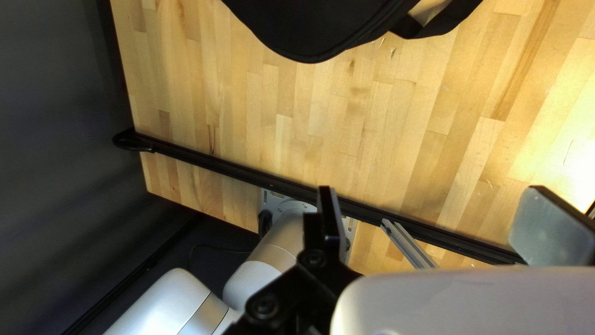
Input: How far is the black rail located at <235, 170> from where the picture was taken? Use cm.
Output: 59.9
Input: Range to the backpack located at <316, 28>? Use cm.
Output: 33.9
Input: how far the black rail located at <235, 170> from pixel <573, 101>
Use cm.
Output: 48.5
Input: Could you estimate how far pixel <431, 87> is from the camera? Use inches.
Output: 16.3
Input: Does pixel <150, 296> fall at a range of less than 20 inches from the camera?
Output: Yes
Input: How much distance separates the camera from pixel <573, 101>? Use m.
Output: 0.362
